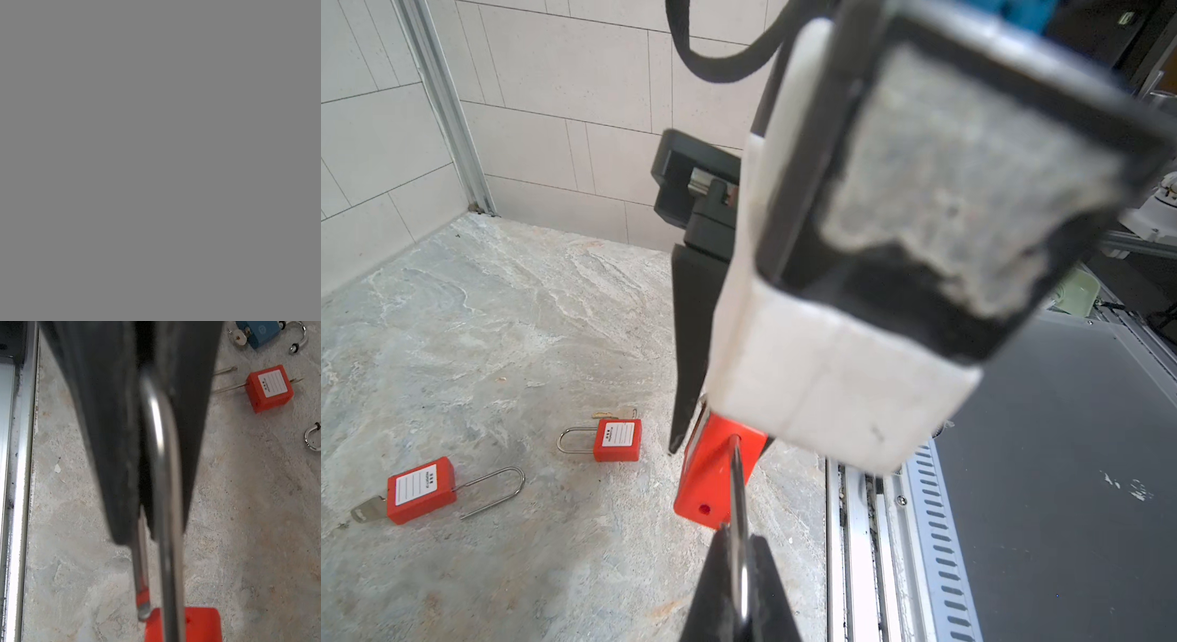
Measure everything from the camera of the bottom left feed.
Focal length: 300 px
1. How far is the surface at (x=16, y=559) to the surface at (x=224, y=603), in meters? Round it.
0.21 meters or so.
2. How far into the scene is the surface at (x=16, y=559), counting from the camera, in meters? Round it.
0.30 meters or so.
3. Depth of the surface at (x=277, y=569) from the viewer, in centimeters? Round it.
Around 33 centimeters.
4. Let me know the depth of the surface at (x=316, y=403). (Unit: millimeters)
Looks like 399 millimeters.
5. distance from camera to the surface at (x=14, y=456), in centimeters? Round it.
The surface at (x=14, y=456) sits about 33 centimeters away.
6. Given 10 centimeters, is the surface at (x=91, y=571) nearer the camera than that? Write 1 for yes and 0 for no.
0
